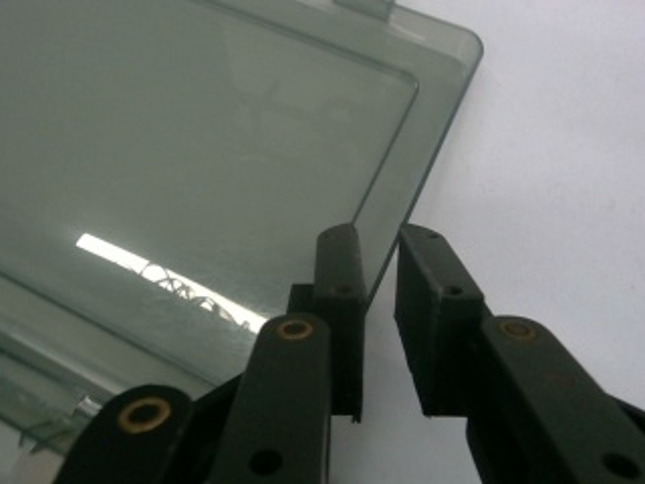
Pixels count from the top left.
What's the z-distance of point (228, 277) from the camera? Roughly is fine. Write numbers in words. five inches
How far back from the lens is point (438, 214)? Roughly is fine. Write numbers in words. five inches
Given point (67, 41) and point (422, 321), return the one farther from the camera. point (67, 41)
